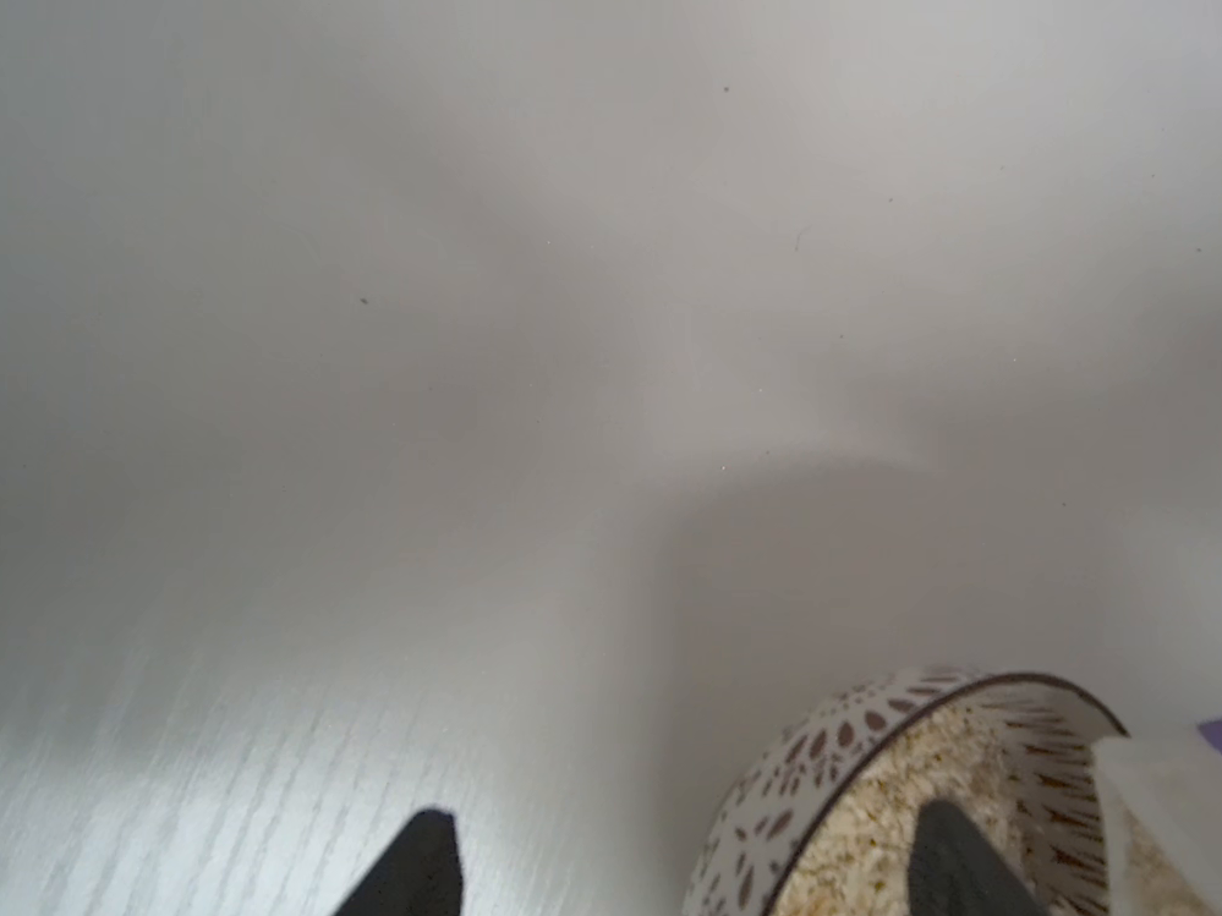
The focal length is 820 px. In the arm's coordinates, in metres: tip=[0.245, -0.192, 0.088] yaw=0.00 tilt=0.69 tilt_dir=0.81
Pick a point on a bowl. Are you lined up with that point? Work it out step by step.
Bowl: at (1050, 722)
Going straight down, the gripper lands at: (505, 638)
Gap right in the image ≈ 0.095 m
Gap up in the image ≈ -0.016 m
Image right, in the arm's axes = (cos(yaw), sin(yaw)) = (cos(0.00), sin(0.00)) = (1.000, 0.000)
Image up, in the arm's axes = (-sin(yaw), cos(yaw)) = (0.000, 1.000)
Move = gap right × image right + gap up × image up = 0.095 × (1.000, 0.000) + (-0.016) × (0.000, 1.000) = (0.095, -0.016) m
Target = tip + move = (0.245, -0.192) + (0.095, -0.016) = (0.340, -0.208) m
Length of the move = √(0.095² + (-0.016)²) = 0.096 m
Lined up (within 0.02 m)? 0.096 ≥ 0.02, so no
